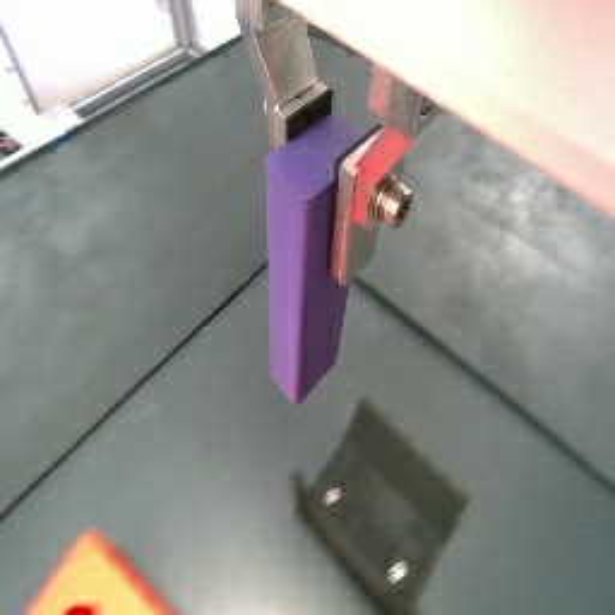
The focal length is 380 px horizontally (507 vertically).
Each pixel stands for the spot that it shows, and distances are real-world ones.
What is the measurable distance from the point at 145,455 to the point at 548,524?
0.408 metres

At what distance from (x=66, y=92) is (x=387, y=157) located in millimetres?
926

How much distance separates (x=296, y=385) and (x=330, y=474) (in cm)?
21.5

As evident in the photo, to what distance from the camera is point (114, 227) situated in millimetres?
422

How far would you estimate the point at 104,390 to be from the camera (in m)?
0.418

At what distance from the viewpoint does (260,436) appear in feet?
1.339

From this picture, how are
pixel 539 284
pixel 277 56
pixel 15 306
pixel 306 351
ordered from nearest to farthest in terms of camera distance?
pixel 277 56
pixel 306 351
pixel 15 306
pixel 539 284

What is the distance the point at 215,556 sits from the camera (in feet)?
1.150

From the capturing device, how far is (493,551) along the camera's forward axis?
13.65 inches

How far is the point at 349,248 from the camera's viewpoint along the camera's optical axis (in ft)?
0.439

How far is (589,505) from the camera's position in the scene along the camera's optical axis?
36.4 centimetres

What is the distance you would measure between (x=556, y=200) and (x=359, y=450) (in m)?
0.289

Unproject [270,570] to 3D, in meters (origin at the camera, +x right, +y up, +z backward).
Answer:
(-0.028, -0.180, -0.344)

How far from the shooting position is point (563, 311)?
0.390 metres

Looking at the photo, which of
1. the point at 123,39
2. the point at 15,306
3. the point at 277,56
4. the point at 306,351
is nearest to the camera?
the point at 277,56

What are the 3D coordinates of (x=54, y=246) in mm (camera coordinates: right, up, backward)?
(-259, 51, -392)

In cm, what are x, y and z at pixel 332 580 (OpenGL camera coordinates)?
(2.9, -18.3, -33.9)

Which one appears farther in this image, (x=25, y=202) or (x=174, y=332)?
(x=174, y=332)

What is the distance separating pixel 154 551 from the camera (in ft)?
1.160

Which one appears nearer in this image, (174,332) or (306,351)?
(306,351)

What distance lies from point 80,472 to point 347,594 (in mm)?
287

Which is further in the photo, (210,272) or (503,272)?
(210,272)

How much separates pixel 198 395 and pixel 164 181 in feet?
0.643
